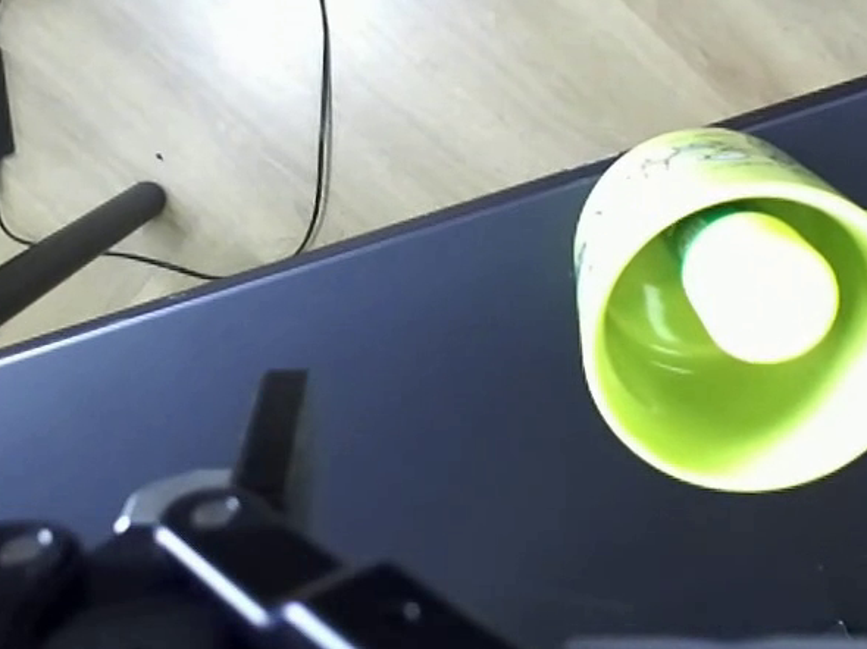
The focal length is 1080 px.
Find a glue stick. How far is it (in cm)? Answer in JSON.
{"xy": [761, 291], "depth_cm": 24.8}
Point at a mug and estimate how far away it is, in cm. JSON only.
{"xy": [710, 419], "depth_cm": 31.2}
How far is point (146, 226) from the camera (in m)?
1.203
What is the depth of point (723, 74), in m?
1.076
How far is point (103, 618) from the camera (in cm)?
10.9
